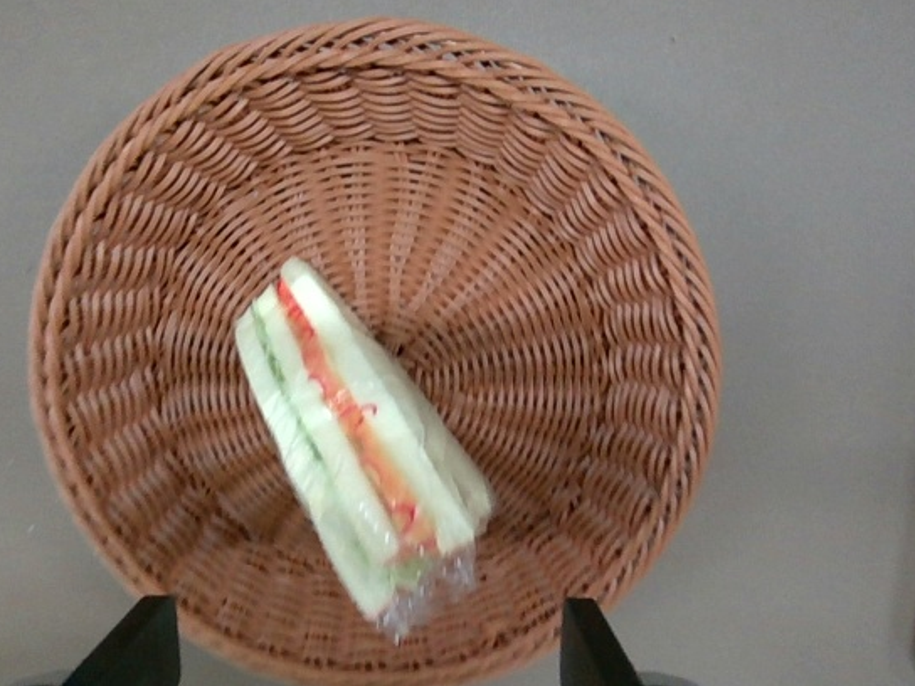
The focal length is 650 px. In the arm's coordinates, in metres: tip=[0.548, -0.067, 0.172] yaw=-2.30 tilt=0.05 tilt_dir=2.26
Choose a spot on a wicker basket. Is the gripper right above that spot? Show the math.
Wicker basket: at (503, 234)
Going straight down, the gripper lands at: (387, 516)
Error right in the image ≈ 0.049 m
Error up in the image ≈ 0.096 m
Image right, in the arm's axes = (cos(yaw), sin(yaw)) = (cos(-2.30), sin(-2.30)) = (-0.666, -0.746)
Image up, in the arm's axes = (-sin(yaw), cos(yaw)) = (0.746, -0.666)
Move = error right × image right + error up × image up = 0.049 × (-0.666, -0.746) + 0.096 × (0.746, -0.666) = (0.039, -0.100) m
Target = tip + move = (0.548, -0.067) + (0.039, -0.100) = (0.587, -0.167) m
Distance to move = √(0.039² + (-0.100)²) = 0.107 m
Lined up (within 0.02 m)? 0.107 ≥ 0.02, so no
